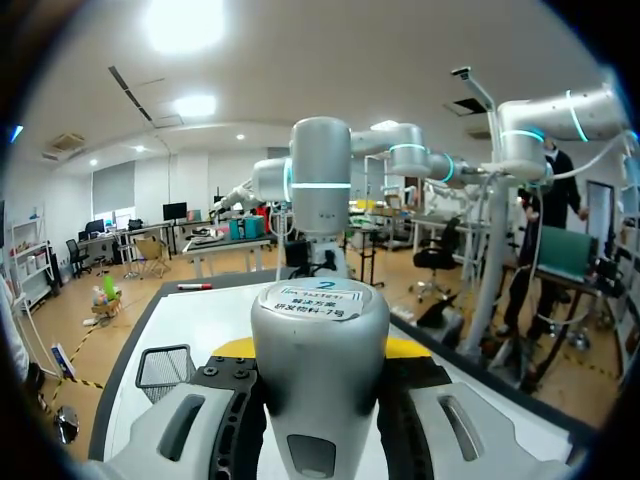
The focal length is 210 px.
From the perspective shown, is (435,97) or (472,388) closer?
(472,388)

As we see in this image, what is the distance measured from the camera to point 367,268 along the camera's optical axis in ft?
10.268

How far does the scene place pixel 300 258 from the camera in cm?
35.0

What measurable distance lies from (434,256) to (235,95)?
3.340 meters

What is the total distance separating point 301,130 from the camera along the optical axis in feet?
0.953

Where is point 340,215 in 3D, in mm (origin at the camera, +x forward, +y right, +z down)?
(332, 24, -51)

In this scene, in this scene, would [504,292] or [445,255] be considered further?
[445,255]

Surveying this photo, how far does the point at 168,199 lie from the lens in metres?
3.960

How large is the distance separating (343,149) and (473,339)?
3.723 feet

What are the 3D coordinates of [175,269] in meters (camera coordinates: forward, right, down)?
(3.116, -2.699, 0.395)

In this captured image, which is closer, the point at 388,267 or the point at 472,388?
the point at 472,388

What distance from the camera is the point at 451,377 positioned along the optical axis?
0.861ft

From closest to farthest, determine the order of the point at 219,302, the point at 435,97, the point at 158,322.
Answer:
1. the point at 158,322
2. the point at 219,302
3. the point at 435,97

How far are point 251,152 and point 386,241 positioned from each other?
382.9 cm

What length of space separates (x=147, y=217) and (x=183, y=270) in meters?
2.200

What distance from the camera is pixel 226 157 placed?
14.345 ft

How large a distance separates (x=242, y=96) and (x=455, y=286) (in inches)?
157.06

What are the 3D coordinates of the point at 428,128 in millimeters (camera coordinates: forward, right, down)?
(3408, 2076, -2400)

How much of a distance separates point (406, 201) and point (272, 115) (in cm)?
400.2

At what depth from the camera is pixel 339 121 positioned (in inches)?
11.52

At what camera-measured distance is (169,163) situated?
3802mm

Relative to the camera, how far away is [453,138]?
363.9 cm

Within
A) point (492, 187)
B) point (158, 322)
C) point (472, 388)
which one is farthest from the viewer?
point (492, 187)
